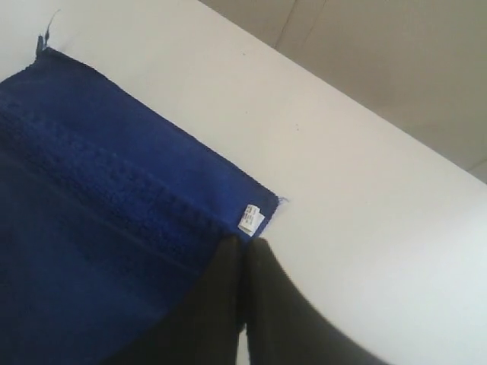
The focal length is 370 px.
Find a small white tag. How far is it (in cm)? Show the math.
Position in the image: (251, 217)
Edges: (243, 214), (259, 225)
Apparent span = √((259 − 243)² + (225 − 214)²) = 19 px
Actual span ≈ 1.9 cm
Distance from the camera = focal length × actual span / apparent span = 370 × 1.9 / 19 = 37.0 cm
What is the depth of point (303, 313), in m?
0.08
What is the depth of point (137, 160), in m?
0.35
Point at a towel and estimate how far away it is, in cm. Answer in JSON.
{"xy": [98, 229], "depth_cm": 31.4}
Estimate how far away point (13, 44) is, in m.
0.40
